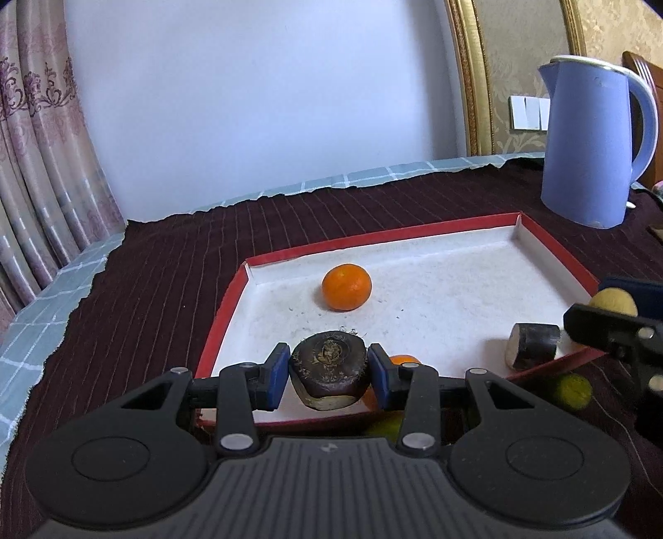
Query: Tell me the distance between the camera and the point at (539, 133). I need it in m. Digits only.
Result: 0.621
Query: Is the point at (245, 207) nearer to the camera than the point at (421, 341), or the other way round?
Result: point at (421, 341)
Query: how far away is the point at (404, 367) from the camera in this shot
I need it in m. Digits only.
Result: 0.102
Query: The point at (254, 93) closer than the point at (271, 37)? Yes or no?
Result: no
